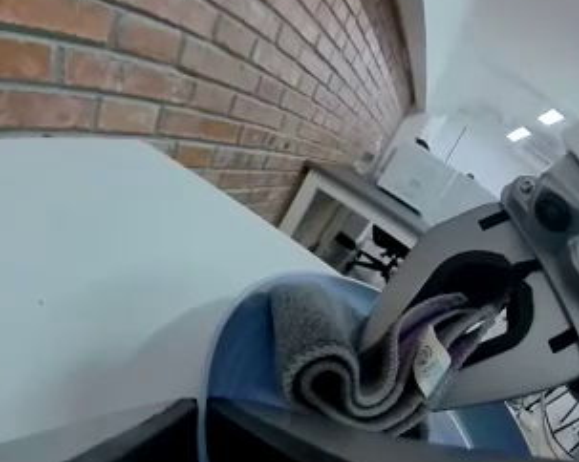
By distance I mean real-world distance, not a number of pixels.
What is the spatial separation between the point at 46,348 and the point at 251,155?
2.342ft

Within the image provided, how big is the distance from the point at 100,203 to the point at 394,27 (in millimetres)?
1418

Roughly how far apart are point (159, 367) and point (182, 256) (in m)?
0.10

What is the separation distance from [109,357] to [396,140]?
2.80m

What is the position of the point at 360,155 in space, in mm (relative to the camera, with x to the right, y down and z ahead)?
(443, -464, 1841)

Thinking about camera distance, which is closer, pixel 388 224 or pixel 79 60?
pixel 79 60

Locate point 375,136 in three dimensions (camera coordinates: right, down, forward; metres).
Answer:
(0.573, -0.613, 1.931)

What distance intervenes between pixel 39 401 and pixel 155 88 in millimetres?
451

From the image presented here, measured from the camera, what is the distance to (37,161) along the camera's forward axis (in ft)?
0.73

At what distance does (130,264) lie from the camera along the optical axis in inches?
6.93

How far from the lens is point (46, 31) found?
21.6 centimetres

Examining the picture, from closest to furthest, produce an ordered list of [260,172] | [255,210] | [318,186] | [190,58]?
[190,58], [260,172], [255,210], [318,186]

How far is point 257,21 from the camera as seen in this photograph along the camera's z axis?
0.51m

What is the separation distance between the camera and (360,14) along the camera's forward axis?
84.8cm

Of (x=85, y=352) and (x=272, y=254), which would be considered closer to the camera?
(x=85, y=352)

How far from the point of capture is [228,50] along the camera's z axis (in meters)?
0.49

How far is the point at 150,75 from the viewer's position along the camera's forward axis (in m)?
0.38

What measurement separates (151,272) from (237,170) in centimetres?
59.5

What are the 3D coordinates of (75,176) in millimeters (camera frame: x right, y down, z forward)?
(-207, -61, 233)

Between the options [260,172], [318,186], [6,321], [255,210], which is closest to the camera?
[6,321]

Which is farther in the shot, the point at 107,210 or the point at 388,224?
the point at 388,224

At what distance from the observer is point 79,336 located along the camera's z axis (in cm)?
11.2

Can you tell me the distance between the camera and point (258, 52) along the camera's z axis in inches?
22.15
